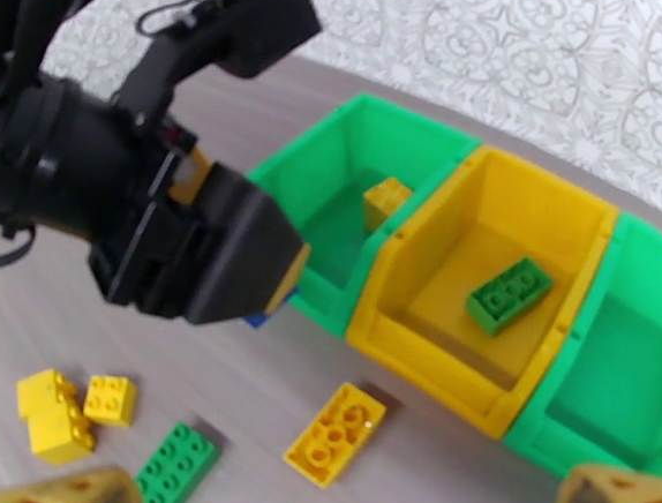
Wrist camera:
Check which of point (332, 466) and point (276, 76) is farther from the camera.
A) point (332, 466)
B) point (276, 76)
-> B
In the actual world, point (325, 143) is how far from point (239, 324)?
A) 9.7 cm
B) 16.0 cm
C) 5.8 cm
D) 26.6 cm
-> B
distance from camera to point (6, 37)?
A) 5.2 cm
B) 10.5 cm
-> B
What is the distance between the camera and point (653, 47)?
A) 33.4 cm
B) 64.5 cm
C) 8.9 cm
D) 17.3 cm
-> A
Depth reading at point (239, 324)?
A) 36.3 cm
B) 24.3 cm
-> A
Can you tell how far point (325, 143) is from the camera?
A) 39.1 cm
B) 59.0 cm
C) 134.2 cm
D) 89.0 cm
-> A
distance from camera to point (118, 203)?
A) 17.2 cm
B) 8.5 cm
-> A
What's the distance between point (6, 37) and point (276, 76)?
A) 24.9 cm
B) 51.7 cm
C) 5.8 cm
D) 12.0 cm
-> B
